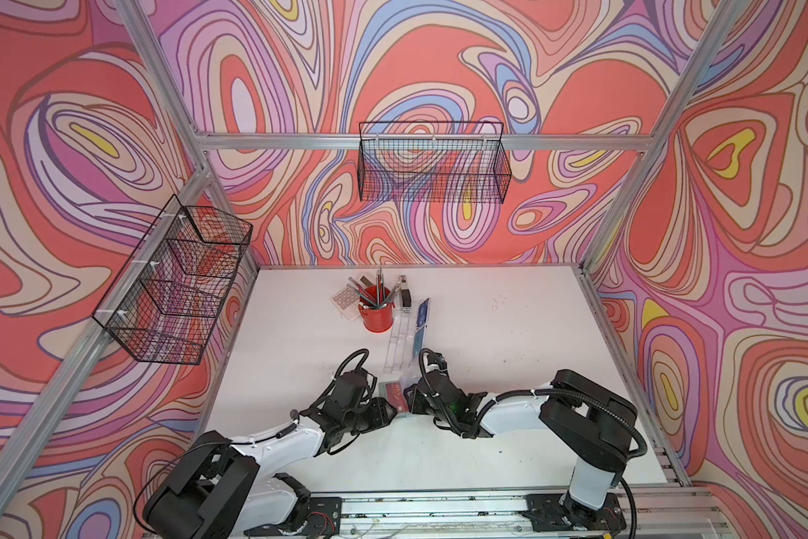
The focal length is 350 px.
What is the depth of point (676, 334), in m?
0.861
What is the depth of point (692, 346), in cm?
81.3
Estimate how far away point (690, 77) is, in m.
0.804
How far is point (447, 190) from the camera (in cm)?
107.0
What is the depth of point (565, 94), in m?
0.868
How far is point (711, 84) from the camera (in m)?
0.778
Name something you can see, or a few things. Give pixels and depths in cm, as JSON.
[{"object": "pink calculator", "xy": [346, 300], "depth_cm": 112.2}, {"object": "red pen cup", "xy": [377, 311], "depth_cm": 102.8}, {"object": "aluminium base rail", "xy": [594, 528], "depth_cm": 66.2}]
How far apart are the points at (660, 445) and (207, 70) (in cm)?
143.5
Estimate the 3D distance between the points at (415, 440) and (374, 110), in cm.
83.8
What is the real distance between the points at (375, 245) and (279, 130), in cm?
45.5
